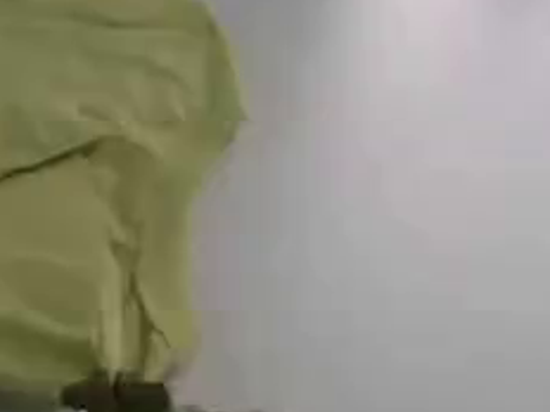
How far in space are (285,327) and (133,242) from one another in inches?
2.56

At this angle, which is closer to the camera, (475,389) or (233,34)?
(475,389)

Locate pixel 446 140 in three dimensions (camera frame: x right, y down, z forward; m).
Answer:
(0.075, -0.029, 0.383)

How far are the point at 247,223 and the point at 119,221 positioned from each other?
0.051 m

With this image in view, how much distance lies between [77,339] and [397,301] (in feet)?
0.387

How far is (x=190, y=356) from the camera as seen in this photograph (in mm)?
263

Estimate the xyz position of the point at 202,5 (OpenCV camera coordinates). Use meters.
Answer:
(-0.042, -0.113, 0.451)

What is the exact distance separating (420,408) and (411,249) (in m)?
0.076

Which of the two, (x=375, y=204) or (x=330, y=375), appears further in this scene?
(x=375, y=204)

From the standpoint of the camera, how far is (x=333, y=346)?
0.278 m

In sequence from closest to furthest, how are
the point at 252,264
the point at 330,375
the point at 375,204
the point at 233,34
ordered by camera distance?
the point at 330,375 → the point at 252,264 → the point at 375,204 → the point at 233,34

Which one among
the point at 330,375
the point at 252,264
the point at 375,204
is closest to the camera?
the point at 330,375

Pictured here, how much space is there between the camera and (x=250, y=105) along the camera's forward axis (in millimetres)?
386

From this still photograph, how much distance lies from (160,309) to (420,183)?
0.138 meters

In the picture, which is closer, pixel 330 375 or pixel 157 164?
pixel 330 375

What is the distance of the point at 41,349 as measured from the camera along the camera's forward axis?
0.815ft

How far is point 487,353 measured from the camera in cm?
28.6

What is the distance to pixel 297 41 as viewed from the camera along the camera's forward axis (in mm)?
440

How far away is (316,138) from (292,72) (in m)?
0.058

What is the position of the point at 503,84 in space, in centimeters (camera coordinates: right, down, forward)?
(11.0, -6.1, 42.9)

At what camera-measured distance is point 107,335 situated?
0.254 m

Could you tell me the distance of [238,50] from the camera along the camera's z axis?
0.424m

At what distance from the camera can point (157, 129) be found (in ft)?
1.159
